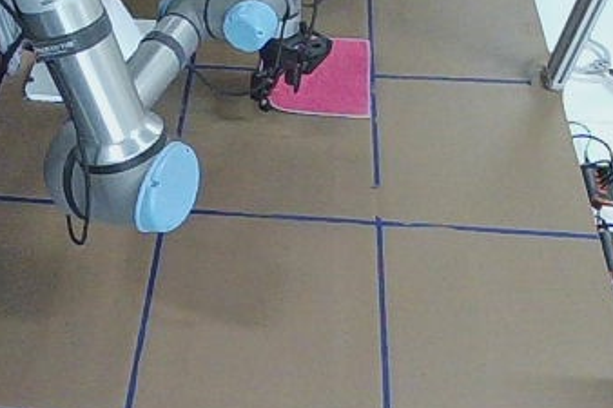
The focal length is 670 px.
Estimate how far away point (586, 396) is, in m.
1.043
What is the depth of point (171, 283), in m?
1.159
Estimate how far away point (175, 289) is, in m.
1.153
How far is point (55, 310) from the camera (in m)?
1.128
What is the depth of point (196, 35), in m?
1.106
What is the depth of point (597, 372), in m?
1.065
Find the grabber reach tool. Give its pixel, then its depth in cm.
(592, 58), 163.1 cm
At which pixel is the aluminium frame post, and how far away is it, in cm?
(588, 8), 126.5 cm
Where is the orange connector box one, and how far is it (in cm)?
(601, 180), 137.2 cm
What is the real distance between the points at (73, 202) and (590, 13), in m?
1.035
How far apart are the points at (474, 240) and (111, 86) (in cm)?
74.6
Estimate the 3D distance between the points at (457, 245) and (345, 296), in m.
0.236
